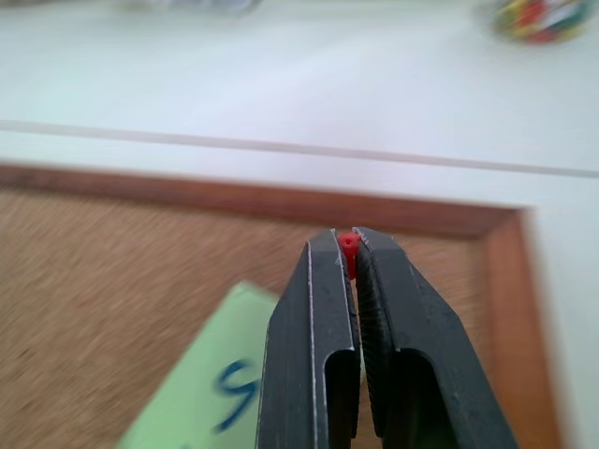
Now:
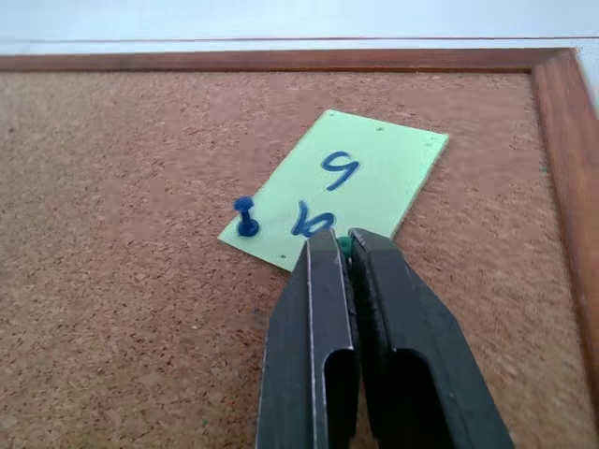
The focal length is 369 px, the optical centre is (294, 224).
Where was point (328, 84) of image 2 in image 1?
[247, 238]
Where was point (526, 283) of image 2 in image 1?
out of view
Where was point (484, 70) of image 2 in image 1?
[429, 233]
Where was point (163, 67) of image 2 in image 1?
[68, 192]
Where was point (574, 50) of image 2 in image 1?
[531, 213]
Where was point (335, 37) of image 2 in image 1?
[275, 148]
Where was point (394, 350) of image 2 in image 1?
on the gripper
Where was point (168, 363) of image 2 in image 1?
out of view
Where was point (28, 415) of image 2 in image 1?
out of view
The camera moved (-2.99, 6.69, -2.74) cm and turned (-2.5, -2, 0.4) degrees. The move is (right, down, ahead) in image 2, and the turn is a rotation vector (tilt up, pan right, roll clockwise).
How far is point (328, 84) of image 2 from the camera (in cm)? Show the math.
Match in image 1: (247, 238)
Lens distortion: small
Corrected for the turn = (247, 238) rotated by (2.5, 2, -0.4) degrees = (260, 222)
Disparity in y = 222 − 84 = 138 px
Pixels from centre = 222 − 224 = -2 px
Depth = (focal length × move down − pixels from centre × move ahead) ÷ disparity = (369 × 6.69 − (-2) × (-2.74)) ÷ 138 = (2468.61 − 5.48) ÷ 138 = 2463.13 ÷ 138 = 17.8 cm
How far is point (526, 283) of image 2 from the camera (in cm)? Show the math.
Match in image 1: out of view, so can't triangulate
Depth ≈ 9.9 cm
